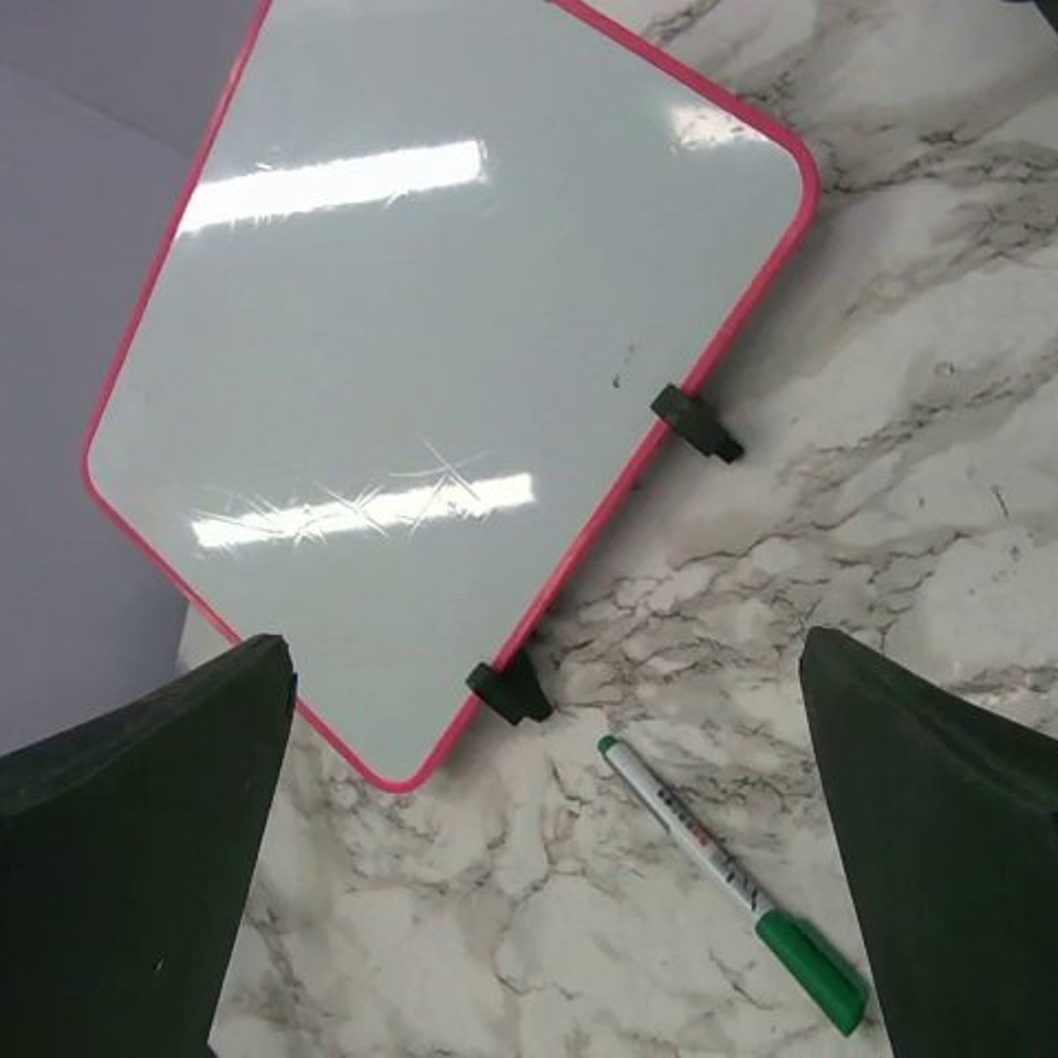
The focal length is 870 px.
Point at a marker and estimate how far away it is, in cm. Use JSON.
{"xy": [818, 968], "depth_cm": 27.4}
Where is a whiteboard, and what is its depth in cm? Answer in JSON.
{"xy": [474, 221], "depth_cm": 37.2}
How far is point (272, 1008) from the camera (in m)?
0.53
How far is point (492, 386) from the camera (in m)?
0.38
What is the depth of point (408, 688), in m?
0.42
